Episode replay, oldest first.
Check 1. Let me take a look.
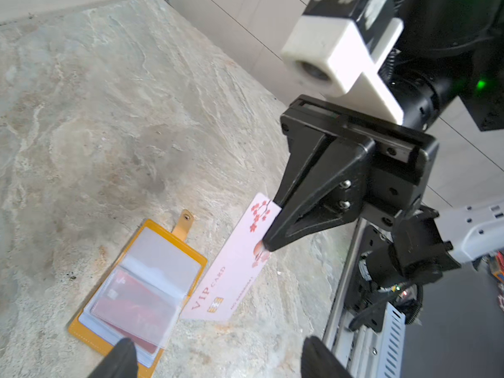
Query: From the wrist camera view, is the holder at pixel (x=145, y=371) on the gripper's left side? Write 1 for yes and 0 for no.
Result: 1
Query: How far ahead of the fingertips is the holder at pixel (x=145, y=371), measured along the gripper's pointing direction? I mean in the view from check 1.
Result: roughly 13.7 cm
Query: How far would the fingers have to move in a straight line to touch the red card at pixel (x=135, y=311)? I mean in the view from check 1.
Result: roughly 27.3 cm
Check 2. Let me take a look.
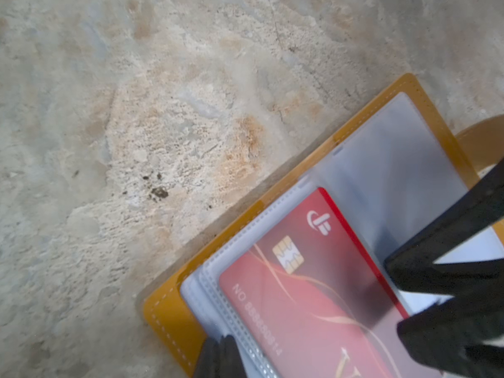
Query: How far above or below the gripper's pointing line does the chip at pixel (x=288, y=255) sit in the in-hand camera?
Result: up: 2.1 cm
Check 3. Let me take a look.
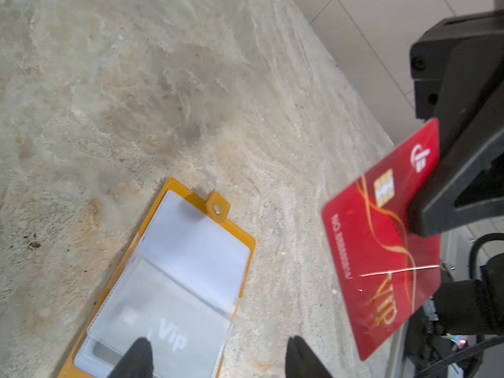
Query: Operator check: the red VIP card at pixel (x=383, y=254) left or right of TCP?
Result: right
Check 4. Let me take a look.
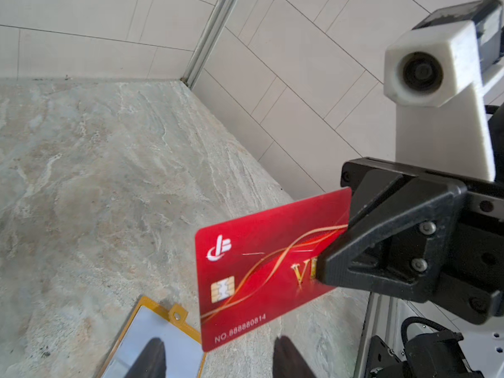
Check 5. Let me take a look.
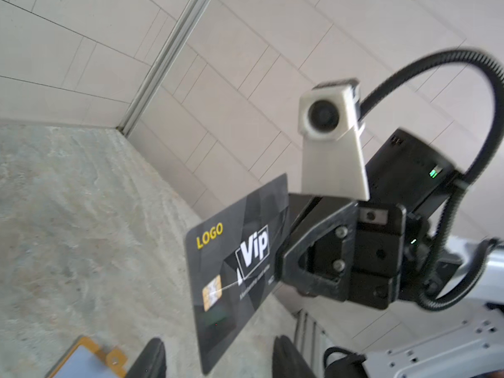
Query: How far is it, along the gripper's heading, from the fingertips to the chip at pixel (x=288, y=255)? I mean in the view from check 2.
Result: roughly 2.0 cm
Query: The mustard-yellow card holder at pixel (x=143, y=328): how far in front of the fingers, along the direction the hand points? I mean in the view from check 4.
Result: roughly 16.7 cm
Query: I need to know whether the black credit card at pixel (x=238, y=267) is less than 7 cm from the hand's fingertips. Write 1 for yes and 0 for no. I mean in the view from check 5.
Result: 1
